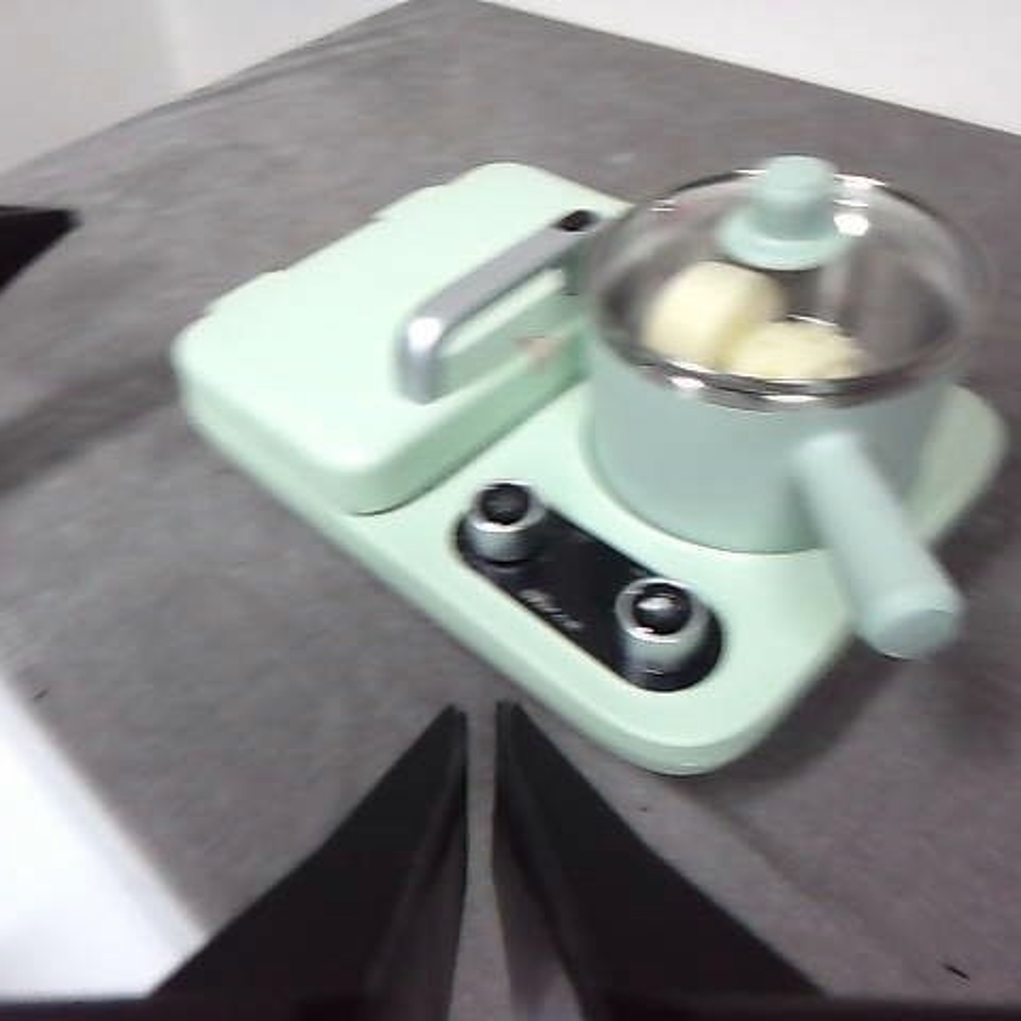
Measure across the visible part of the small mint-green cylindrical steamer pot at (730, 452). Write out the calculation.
True size ≈ 15.6 cm
Edge pixels: (763, 552), (792, 158)
Apparent size = √((792 - 763)² + (552 - 158)²) = 395 px
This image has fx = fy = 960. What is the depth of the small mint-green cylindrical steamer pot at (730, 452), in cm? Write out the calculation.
Distance = focal length · true size / apparent size = 960 · 15.6 / 395 = 37.9 cm
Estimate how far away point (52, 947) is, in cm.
37.3
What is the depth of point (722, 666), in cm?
36.9
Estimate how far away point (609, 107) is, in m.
0.83
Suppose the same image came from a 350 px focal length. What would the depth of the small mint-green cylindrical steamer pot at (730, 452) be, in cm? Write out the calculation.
Distance = focal length · true size / apparent size = 350 · 15.6 / 395 = 13.8 cm
